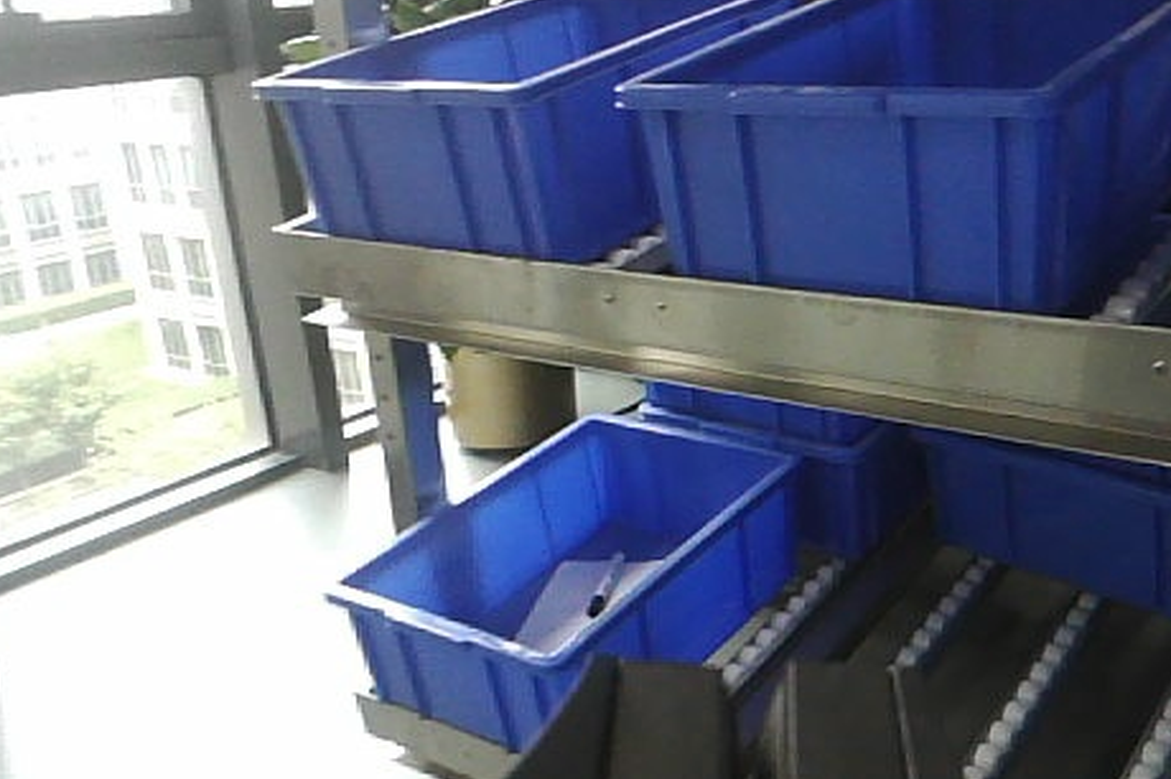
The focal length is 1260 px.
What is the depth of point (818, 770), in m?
0.098
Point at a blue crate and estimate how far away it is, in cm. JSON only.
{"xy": [479, 637], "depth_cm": 144.3}
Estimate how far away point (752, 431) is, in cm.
170.1
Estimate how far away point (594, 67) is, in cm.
110.8
